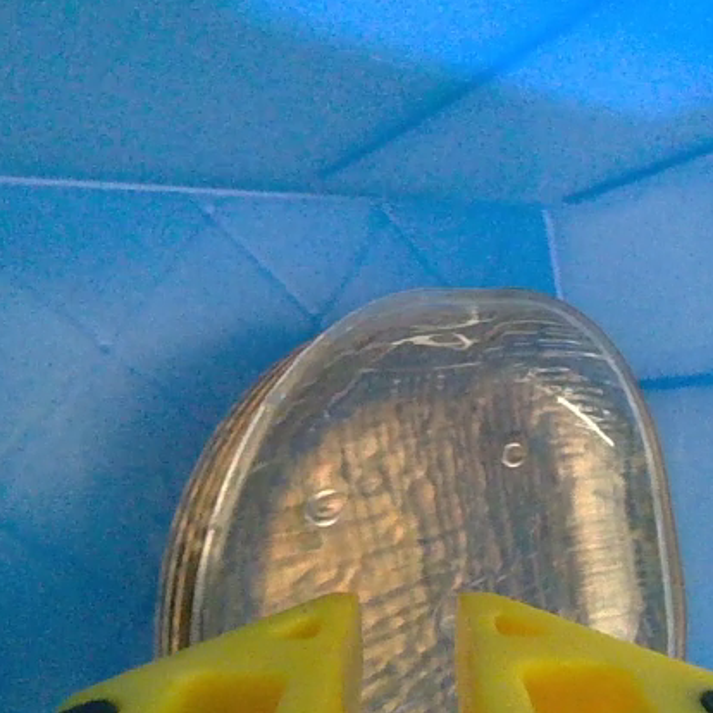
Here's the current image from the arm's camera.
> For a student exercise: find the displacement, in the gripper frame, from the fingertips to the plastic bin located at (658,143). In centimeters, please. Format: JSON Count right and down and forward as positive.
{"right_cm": 6.0, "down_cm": -5.2, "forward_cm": 10.0}
